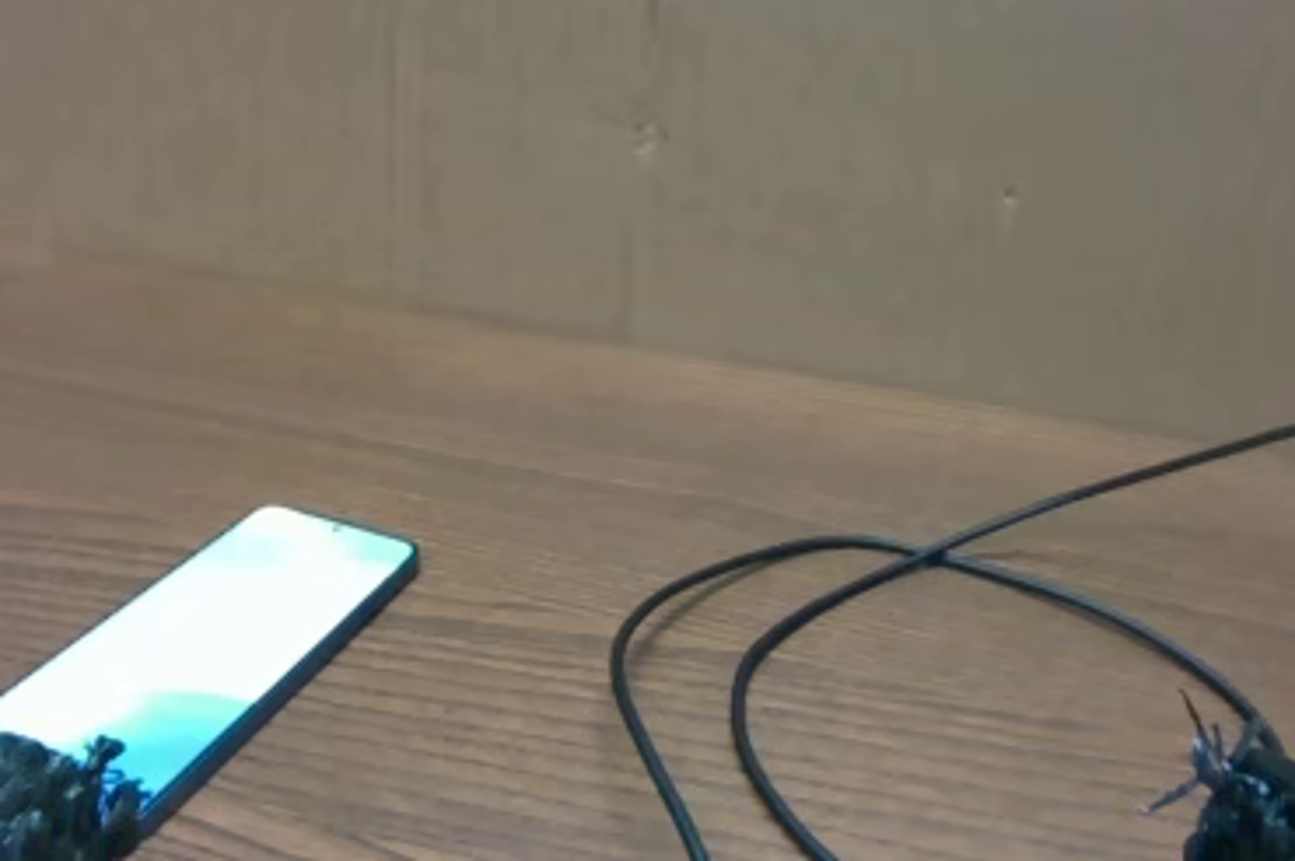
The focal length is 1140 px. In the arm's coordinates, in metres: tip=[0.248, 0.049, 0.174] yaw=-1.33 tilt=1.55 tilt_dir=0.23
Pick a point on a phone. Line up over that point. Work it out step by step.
Phone: pixel (173, 677)
Going straight down, the gripper lands: below the image
Gap right in the image ≈ -0.143 m
Gap up in the image ≈ 0.219 m
Image right, in the arm's axes = (cos(yaw), sin(yaw)) = (cos(-1.33), sin(-1.33)) = (0.238, -0.971)
Image up, in the arm's axes = (-sin(yaw), cos(yaw)) = (0.971, 0.238)
Move = gap right · image right + gap up · image up = -0.143 · (0.238, -0.971) + 0.219 · (0.971, 0.238) = (0.179, 0.191) m
New position = tip + move = (0.248, 0.049) + (0.179, 0.191) = (0.427, 0.240) m
Length of the move = √(0.179² + 0.191²) = 0.262 m
Already lined up (within 0.02 m)? 0.262 ≥ 0.02, so no
